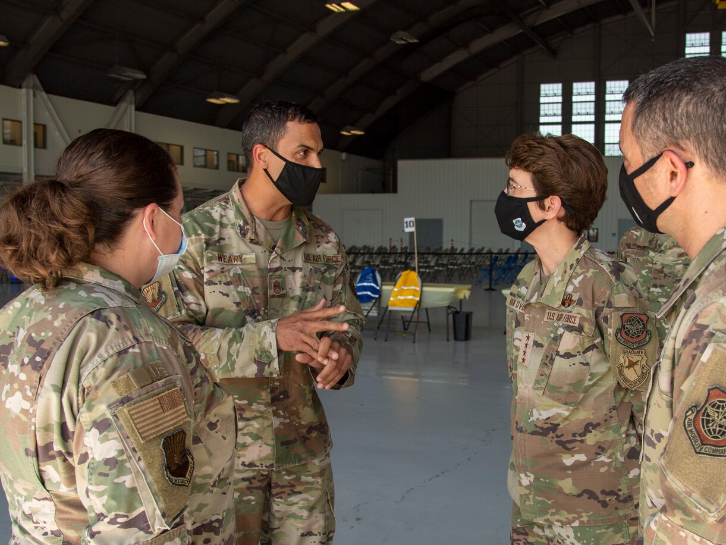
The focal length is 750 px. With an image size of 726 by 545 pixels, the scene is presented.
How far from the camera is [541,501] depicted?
199 cm

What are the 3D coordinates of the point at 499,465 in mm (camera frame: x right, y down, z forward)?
(843, 1193, 4508)

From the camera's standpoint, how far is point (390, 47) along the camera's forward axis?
25.7 metres

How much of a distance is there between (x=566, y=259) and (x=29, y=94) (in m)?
21.5

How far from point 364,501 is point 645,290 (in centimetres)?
245

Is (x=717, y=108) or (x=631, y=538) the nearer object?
(x=717, y=108)

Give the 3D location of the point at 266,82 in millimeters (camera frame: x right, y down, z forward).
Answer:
(-2971, -5927, 24133)

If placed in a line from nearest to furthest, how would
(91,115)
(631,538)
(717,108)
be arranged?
(717,108), (631,538), (91,115)

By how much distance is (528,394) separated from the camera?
6.73 ft

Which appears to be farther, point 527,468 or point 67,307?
point 527,468

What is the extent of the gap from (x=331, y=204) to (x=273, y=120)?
27.4m

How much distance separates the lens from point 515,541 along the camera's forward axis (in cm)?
210

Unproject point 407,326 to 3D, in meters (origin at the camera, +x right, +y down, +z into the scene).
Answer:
(0.61, 0.74, 10.13)

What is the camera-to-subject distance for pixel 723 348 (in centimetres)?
96

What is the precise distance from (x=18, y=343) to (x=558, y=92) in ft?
94.4

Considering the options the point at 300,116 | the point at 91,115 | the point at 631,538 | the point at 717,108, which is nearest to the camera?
the point at 717,108

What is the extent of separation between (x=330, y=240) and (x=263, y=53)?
22119 millimetres

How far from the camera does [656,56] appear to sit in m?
26.0

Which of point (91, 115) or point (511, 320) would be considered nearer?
point (511, 320)

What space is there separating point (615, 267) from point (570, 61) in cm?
2763

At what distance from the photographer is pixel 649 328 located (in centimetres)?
191

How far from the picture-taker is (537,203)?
2190mm

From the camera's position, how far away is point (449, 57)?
2781 centimetres
